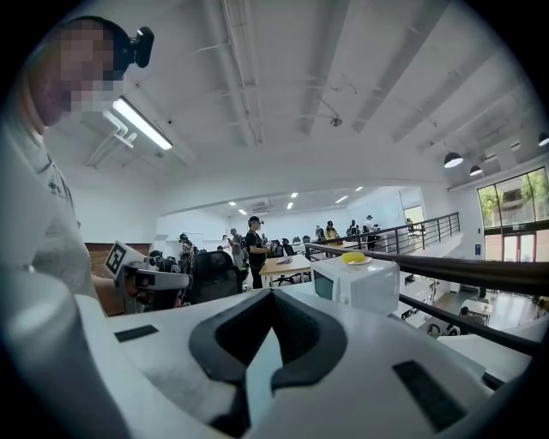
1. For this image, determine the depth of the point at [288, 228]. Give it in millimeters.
5382 mm.
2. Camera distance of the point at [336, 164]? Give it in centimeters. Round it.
264 cm.
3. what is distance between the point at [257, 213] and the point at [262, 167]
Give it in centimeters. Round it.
303 cm.
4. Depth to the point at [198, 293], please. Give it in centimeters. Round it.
72 cm.
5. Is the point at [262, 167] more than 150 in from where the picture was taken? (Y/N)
N.
